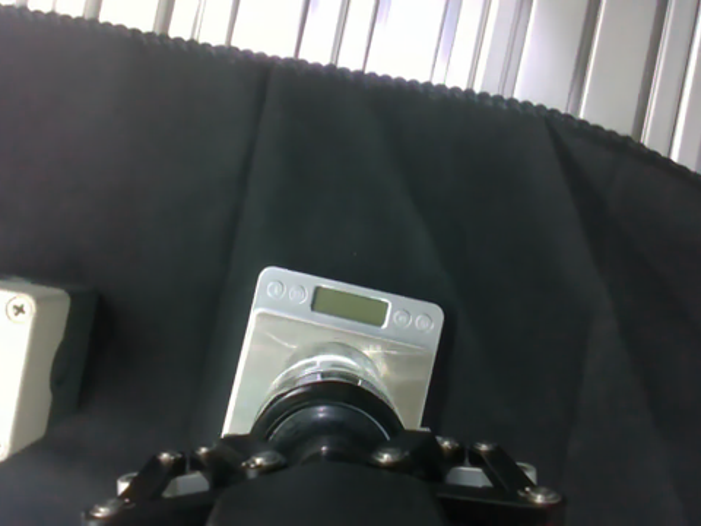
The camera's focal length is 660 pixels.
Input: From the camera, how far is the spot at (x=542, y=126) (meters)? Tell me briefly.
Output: Depth: 0.381 metres.
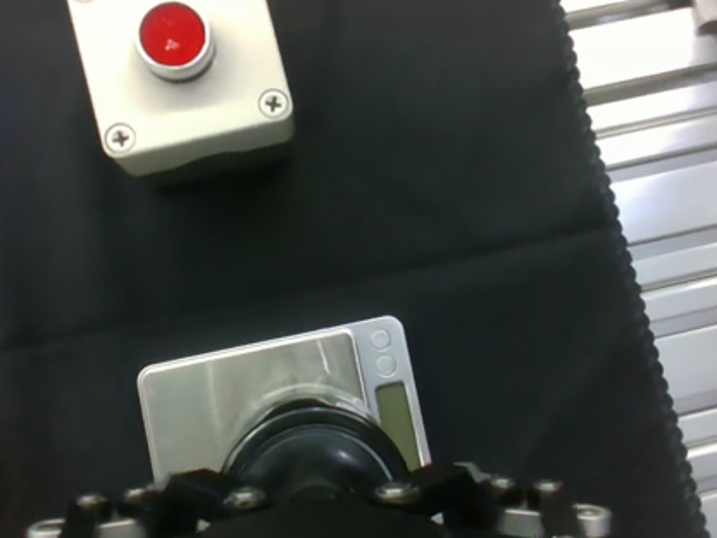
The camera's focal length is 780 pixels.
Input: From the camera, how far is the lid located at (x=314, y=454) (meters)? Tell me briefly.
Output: Depth: 0.217 metres.
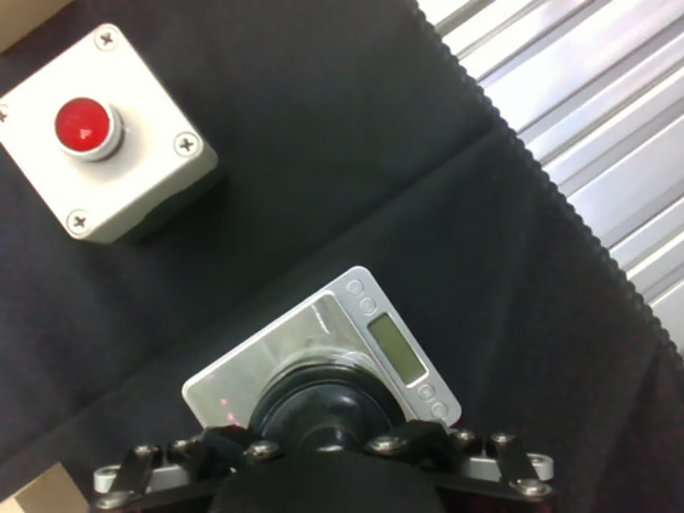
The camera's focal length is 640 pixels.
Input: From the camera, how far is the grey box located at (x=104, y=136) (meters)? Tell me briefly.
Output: Depth: 0.282 metres.
